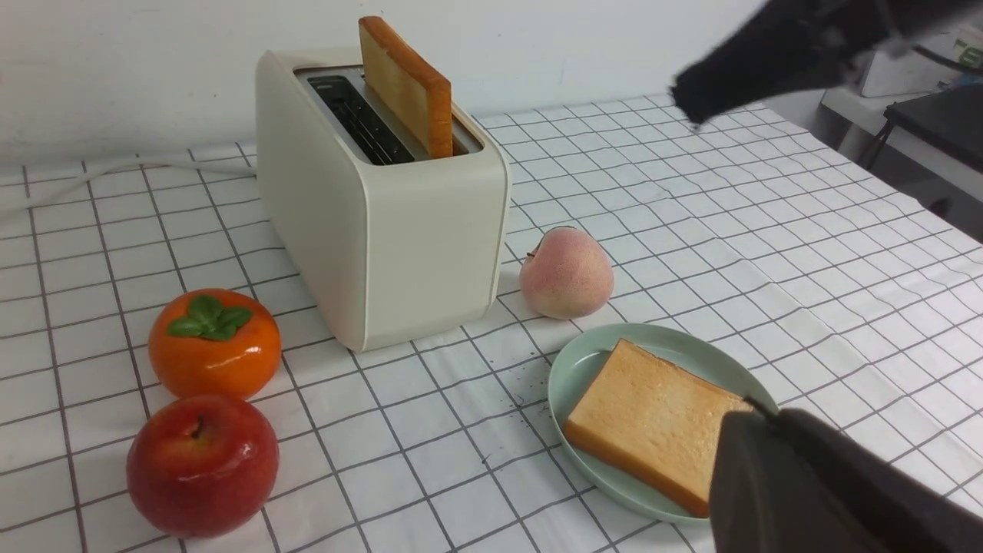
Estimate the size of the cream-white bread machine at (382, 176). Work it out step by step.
True span ≈ 24.3 cm
Endpoints: (338, 49), (438, 332)
Span in pixels = √((438 - 338)² + (332 - 49)²) = 300 px
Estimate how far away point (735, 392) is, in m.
0.565
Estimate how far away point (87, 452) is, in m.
0.439
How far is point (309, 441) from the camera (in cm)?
47.3
